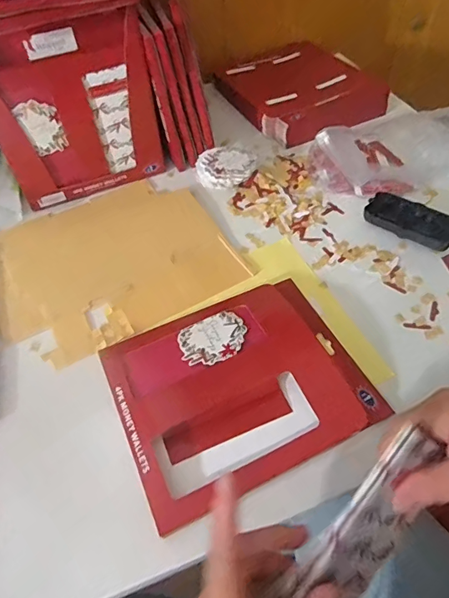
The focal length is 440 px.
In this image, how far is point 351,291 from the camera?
0.515 m

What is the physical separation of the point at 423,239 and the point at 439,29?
780 millimetres

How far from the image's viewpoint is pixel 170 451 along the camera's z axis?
0.405m

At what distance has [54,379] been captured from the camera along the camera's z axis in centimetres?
47.6

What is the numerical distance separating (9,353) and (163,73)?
392 mm

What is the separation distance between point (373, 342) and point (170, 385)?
0.730 feet

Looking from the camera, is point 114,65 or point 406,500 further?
point 114,65

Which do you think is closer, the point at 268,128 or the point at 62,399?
the point at 62,399

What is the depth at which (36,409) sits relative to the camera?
17.91 inches

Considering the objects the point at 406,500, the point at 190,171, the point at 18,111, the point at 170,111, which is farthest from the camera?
the point at 190,171

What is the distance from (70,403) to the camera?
0.472m

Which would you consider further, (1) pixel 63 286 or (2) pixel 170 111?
(2) pixel 170 111

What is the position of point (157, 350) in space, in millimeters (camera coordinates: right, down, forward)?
(-70, 54, 459)

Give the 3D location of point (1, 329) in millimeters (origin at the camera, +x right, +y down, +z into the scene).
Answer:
(-255, 35, 501)

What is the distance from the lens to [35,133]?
0.546 m

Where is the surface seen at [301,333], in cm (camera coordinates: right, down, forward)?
(7.9, 3.5, 44.8)

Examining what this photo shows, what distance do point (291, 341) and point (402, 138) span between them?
0.380 metres

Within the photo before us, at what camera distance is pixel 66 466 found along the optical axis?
1.457 ft

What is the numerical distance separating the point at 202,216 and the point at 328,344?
0.809ft

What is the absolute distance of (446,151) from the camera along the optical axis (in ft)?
1.992

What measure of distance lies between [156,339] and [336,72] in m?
0.578

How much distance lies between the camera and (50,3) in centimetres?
42.9

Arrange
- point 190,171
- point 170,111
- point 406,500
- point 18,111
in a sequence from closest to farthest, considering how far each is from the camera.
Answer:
point 406,500, point 18,111, point 170,111, point 190,171
